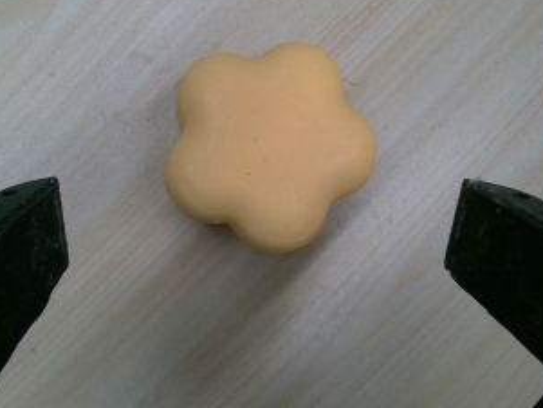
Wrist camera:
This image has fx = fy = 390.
Q1. How much distance separates the camera from the orange flower-shaped soap at (273, 156)? Tell me briefly.
A1. About 4.4 inches.

Q2. Width of the orange flower-shaped soap at (273, 156) please. Answer in a sentence.
A2. I'd say 2.2 inches.

